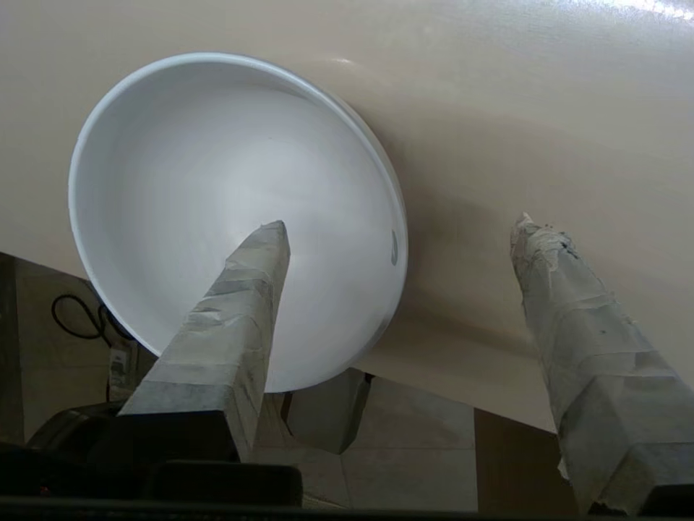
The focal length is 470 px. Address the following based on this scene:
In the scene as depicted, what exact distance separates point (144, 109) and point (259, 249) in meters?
0.07

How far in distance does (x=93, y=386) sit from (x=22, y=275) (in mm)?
430

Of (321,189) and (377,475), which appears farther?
(377,475)

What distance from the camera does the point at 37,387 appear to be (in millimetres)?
1646

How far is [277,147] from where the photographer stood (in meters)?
0.18

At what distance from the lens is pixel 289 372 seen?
17.4 cm

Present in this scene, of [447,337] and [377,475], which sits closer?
[447,337]

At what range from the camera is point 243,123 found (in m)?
0.17

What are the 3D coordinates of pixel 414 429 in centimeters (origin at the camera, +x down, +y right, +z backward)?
(49.2, 19.7, -134.4)

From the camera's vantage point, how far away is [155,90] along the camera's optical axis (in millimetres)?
151

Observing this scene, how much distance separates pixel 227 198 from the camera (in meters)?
0.19

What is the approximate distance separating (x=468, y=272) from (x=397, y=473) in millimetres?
1374

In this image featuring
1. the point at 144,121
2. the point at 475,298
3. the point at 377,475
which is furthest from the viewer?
the point at 377,475

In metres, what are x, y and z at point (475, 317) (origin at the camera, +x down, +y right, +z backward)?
(0.028, 0.064, -0.228)

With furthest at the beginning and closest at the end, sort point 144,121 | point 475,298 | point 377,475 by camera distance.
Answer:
1. point 377,475
2. point 475,298
3. point 144,121

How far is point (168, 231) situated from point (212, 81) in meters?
0.07

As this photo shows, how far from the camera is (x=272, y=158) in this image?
18.1 centimetres

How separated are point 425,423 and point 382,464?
0.22 meters

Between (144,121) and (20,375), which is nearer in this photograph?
(144,121)

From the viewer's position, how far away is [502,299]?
0.22 meters

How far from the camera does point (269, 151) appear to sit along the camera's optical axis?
180mm

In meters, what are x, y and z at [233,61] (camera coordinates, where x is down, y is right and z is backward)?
(-0.055, -0.032, -0.131)

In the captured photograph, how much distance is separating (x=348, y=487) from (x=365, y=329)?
58.78 inches
